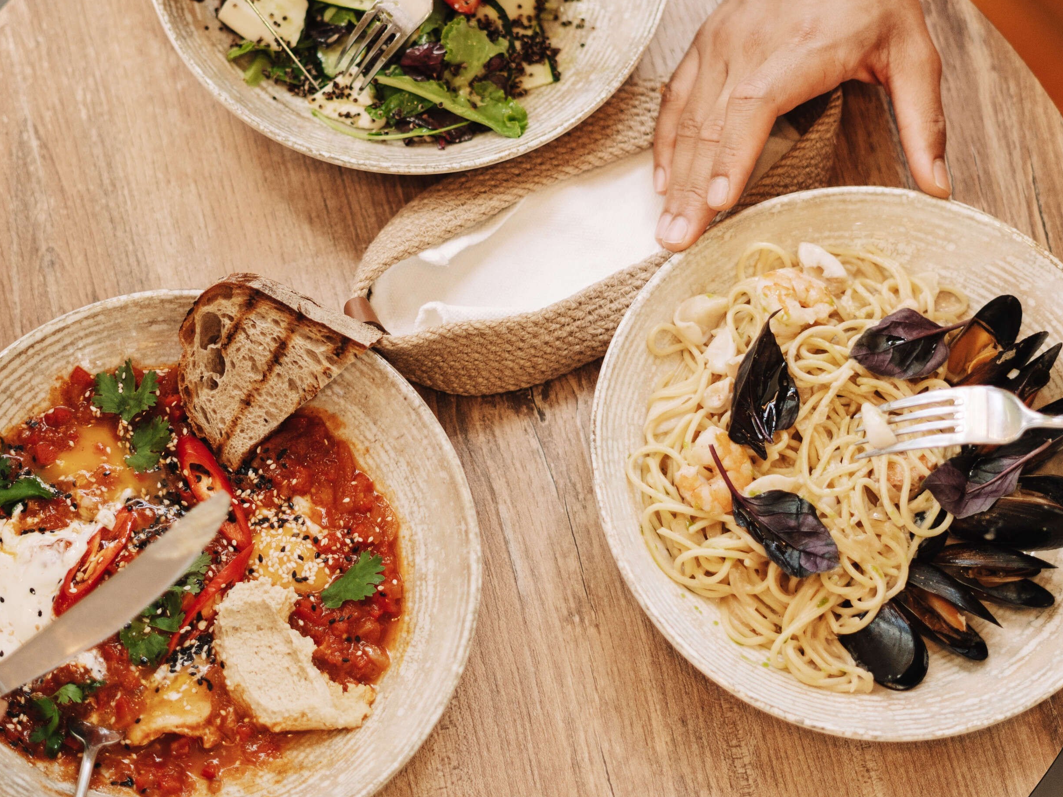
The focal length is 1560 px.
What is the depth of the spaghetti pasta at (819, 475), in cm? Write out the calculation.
Edges: (816, 245), (816, 687)
Real span ≈ 21.8 cm
Span in the image = 687 − 245 = 442 px
Distance from the camera = focal length × real span ÷ span in the image = 1560 × 21.8 ÷ 442 = 76.9 cm
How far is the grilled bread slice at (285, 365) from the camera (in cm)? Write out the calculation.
Edges: (222, 463), (373, 326)
Real span ≈ 9.5 cm
Span in the image = √((373 − 222)² + (463 − 326)²) = 204 px
Distance from the camera = focal length × real span ÷ span in the image = 1560 × 9.5 ÷ 204 = 72.6 cm
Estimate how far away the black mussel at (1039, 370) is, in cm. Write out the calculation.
Edges: (1060, 342), (1020, 398)
Real span ≈ 3.3 cm
Span in the image = √((1060 − 1020)² + (398 − 342)²) = 69 px
Distance from the camera = focal length × real span ÷ span in the image = 1560 × 3.3 ÷ 69 = 74.6 cm
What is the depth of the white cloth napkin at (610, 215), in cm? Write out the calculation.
Edges: (384, 328), (789, 123)
Real span ≈ 22.7 cm
Span in the image = √((789 − 384)² + (328 − 123)²) = 454 px
Distance from the camera = focal length × real span ÷ span in the image = 1560 × 22.7 ÷ 454 = 78.0 cm
